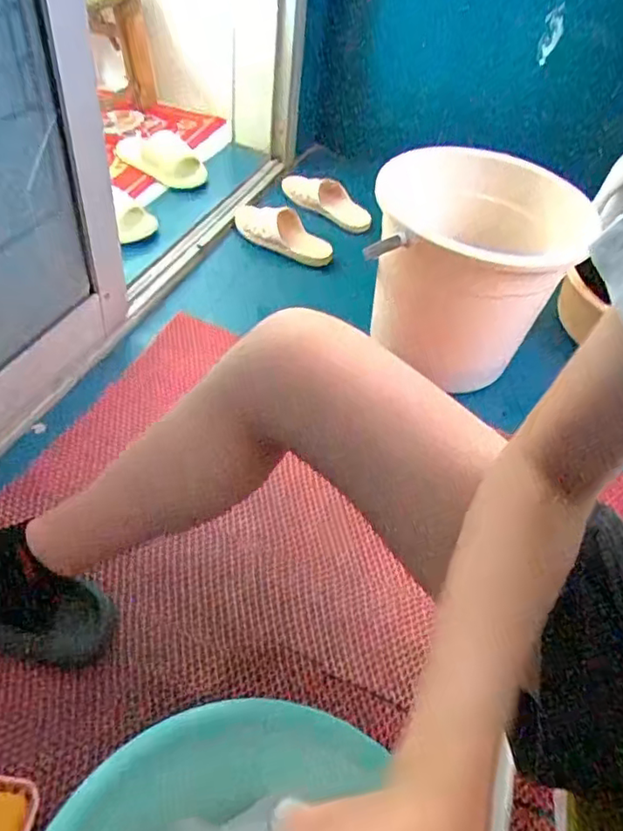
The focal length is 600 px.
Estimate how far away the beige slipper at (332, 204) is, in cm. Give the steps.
Edge pixels: (283, 179), (371, 223)
Physical size across the view ≈ 21.0 cm
Size in pixels = √((371 − 283)² + (223 − 179)²) = 98 px
Distance from the camera = focal length × physical size / size in pixels = 600 × 21.0 / 98 = 128.6 cm
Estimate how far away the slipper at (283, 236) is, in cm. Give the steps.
Edge pixels: (235, 210), (333, 251)
Physical size across the view ≈ 20.8 cm
Size in pixels = √((333 − 235)² + (251 − 210)²) = 106 px
Distance from the camera = focal length × physical size / size in pixels = 600 × 20.8 / 106 = 117.7 cm
